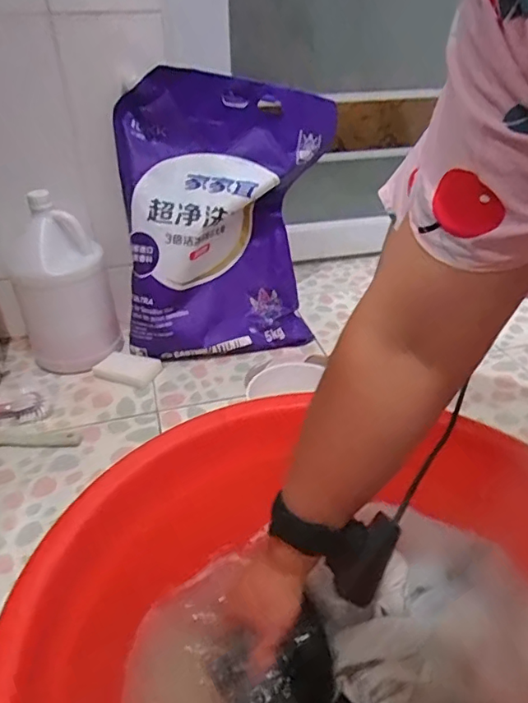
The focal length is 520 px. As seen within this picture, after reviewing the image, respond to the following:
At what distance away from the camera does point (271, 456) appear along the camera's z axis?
555 millimetres

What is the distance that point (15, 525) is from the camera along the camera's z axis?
0.658m

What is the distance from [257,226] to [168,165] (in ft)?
0.642

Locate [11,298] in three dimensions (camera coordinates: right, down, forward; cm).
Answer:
(-50.3, -10.6, 104.4)

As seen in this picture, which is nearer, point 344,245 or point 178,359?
point 178,359

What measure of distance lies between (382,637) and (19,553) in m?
0.424

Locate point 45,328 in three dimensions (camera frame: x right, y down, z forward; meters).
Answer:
(-0.388, -0.042, 0.932)

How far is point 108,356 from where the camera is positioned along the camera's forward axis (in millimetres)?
954

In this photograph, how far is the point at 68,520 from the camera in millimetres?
442

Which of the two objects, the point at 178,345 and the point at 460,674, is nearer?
the point at 460,674

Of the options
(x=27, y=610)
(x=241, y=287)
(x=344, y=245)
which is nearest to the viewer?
(x=27, y=610)

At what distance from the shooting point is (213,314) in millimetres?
968

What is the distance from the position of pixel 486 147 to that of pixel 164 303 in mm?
730

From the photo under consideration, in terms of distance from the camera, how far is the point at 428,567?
1.614ft

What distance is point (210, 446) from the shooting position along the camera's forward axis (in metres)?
0.527

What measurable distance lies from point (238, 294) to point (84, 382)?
32.2 cm

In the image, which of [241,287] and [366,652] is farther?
[241,287]

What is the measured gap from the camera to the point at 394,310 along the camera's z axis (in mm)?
340

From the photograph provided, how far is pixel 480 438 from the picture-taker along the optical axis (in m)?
0.544

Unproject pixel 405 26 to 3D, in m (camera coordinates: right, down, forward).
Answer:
(0.468, -1.073, 1.730)

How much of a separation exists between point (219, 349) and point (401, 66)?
1.355 metres

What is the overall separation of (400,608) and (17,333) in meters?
0.933

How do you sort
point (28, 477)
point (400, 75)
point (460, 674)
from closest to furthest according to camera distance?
point (460, 674) < point (28, 477) < point (400, 75)
